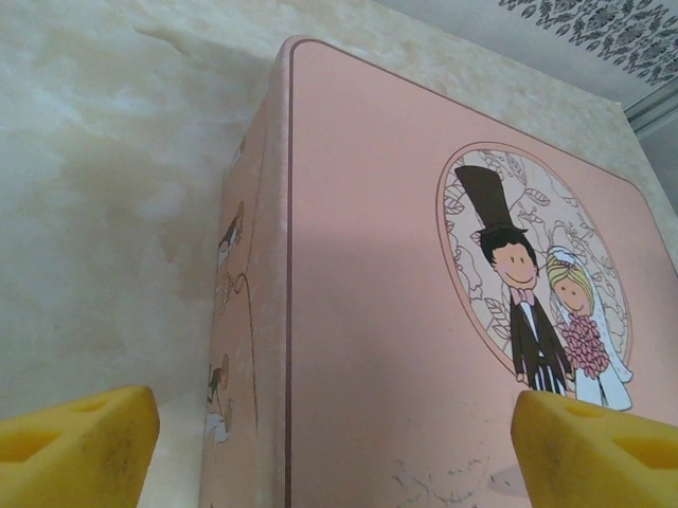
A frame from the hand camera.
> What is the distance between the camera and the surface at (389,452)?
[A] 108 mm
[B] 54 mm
A
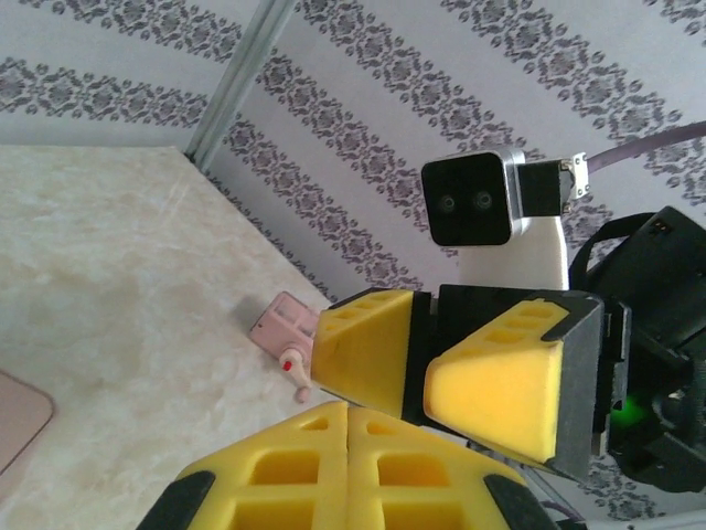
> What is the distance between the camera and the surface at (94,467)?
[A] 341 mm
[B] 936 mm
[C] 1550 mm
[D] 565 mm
A
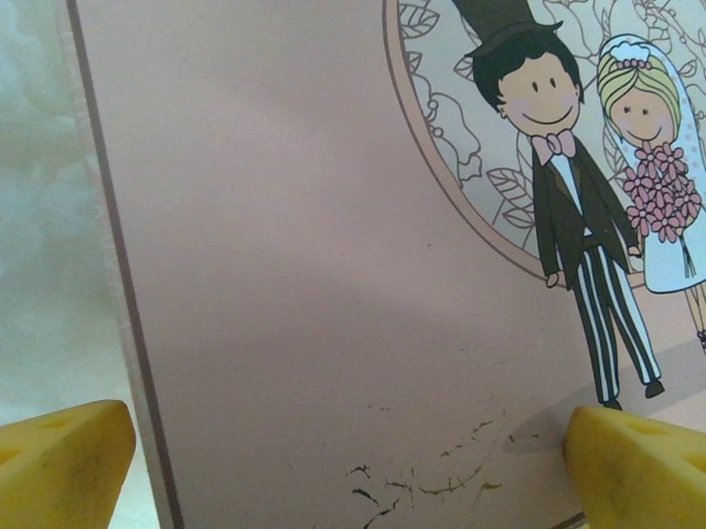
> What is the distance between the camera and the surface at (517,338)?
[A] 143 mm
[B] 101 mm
B
